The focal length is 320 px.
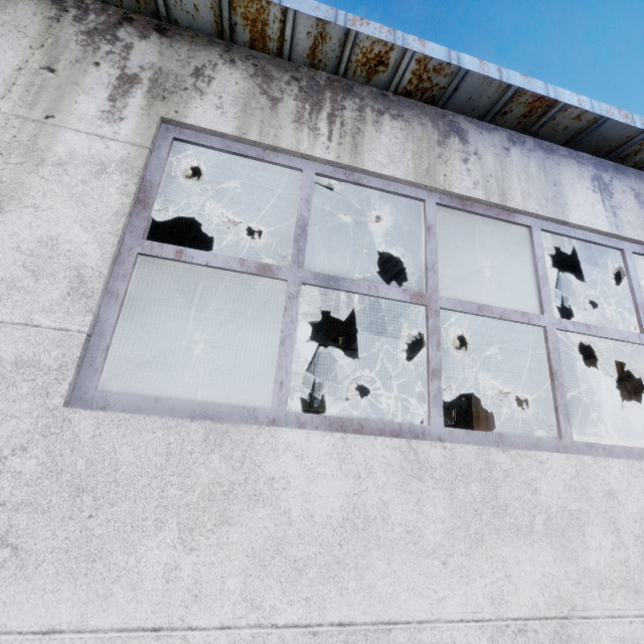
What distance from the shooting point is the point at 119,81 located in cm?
240

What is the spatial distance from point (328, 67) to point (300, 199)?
1.38m

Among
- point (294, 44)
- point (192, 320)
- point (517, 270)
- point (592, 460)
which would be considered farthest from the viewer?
point (192, 320)

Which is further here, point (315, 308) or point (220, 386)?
point (220, 386)

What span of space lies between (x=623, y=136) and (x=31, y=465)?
5.41m

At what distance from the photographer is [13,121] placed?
6.95 feet

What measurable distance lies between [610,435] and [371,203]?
47.0ft

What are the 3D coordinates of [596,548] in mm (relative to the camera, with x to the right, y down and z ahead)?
(1846, 1528, 2168)

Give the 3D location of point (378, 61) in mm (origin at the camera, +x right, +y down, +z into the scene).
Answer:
(492, -2250, 2785)

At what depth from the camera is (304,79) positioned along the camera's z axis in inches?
112

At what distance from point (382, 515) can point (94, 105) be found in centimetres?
337

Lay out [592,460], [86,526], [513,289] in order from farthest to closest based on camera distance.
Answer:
[513,289] > [592,460] > [86,526]

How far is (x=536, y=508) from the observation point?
2.16m

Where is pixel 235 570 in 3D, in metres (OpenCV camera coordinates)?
(-0.45, 1.29, 1.68)

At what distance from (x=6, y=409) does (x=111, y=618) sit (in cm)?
115

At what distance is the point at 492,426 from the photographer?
60.3 feet

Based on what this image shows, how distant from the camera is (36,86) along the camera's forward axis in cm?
223

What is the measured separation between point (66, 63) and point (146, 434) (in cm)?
270

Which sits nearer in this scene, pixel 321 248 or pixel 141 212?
pixel 141 212

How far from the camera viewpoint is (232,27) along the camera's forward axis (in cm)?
265

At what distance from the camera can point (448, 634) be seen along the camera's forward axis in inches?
71.4

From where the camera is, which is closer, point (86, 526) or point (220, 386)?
point (86, 526)

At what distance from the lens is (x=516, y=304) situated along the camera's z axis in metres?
8.31
